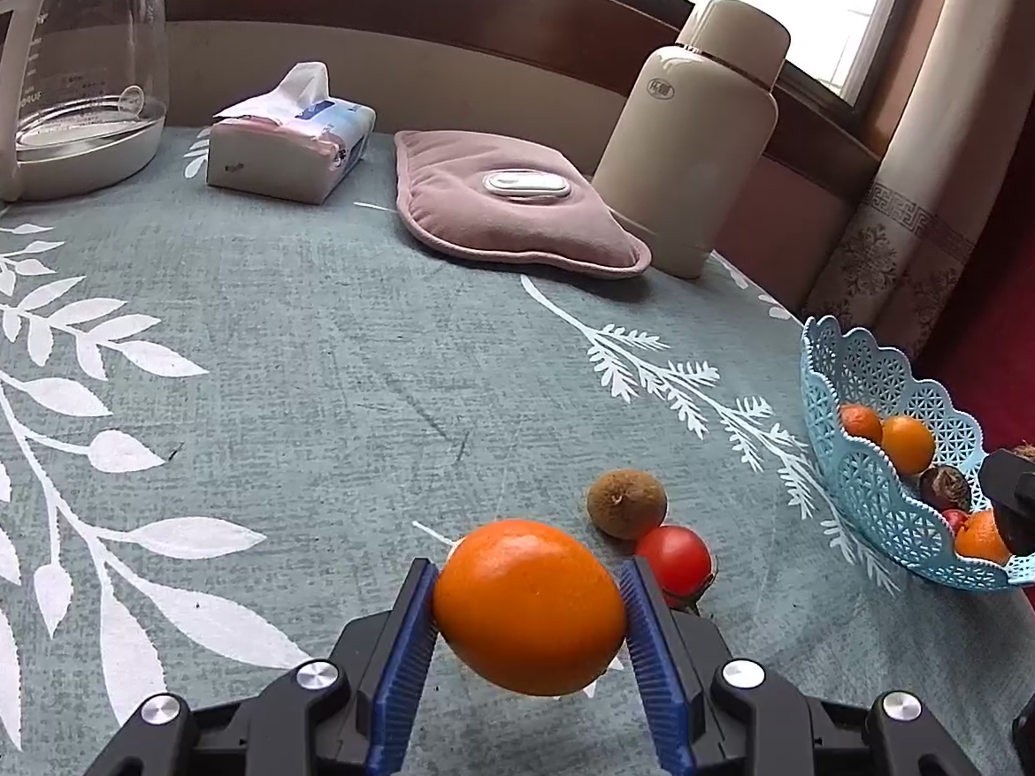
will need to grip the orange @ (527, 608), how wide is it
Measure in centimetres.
3.9 centimetres
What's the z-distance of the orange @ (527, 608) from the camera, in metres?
0.100 metres
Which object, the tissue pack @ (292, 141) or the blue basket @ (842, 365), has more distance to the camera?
the blue basket
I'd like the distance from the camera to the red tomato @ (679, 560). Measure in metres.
0.168 metres
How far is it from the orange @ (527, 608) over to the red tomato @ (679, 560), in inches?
3.3 inches
